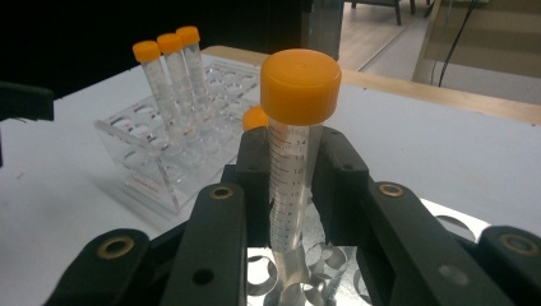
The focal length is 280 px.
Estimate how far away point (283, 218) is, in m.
0.097
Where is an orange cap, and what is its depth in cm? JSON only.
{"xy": [301, 73], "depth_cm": 6.1}
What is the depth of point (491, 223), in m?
0.224
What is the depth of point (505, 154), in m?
0.286
